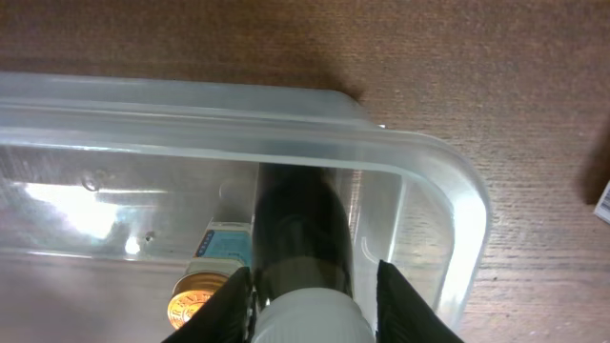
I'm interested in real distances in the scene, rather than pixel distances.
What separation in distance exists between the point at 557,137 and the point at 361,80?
4.09 inches

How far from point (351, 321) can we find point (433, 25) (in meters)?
0.128

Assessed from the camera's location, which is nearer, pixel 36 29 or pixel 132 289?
pixel 36 29

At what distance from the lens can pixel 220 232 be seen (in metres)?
0.169

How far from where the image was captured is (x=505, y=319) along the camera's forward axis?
0.209 m

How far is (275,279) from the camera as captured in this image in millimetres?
80

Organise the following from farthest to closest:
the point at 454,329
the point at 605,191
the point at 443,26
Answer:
the point at 454,329 → the point at 605,191 → the point at 443,26

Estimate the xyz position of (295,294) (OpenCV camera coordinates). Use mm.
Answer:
(-1, 29, 71)

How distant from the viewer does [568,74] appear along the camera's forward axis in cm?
14.1

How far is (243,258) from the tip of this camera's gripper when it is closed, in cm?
6.3

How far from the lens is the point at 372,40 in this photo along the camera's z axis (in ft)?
0.457

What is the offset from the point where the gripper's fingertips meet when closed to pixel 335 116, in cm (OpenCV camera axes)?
(1.6, -6.0, 5.0)

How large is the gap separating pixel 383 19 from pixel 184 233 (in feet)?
0.526

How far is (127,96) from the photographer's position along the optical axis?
0.148 meters

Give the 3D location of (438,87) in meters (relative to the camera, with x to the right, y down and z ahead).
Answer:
(0.065, -0.040, 0.146)

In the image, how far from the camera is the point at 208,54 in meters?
0.145

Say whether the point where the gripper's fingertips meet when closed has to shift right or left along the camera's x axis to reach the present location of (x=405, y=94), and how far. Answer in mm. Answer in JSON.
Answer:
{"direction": "right", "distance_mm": 50}

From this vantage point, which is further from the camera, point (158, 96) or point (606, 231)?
point (606, 231)

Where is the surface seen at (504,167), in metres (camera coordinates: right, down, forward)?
(0.107, -0.002, 0.162)

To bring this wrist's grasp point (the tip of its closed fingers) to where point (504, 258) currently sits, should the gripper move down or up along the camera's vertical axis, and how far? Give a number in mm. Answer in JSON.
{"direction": "down", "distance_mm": 19}

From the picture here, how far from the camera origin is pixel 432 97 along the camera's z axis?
149mm

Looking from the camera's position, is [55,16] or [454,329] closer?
[55,16]

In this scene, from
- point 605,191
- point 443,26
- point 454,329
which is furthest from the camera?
point 454,329

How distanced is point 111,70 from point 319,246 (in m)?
0.136

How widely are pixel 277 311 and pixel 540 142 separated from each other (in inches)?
6.31

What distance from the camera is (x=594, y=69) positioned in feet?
0.459

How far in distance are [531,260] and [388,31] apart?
163 mm
